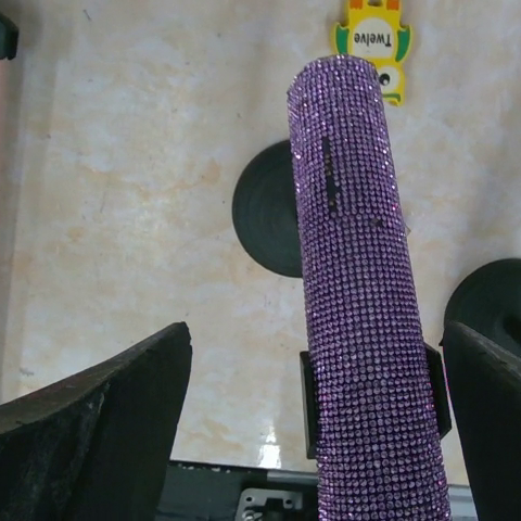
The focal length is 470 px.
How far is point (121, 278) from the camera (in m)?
0.371
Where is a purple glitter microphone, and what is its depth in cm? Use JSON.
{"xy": [378, 444], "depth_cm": 13.2}
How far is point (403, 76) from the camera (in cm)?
33.0
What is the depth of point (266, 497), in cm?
47.2
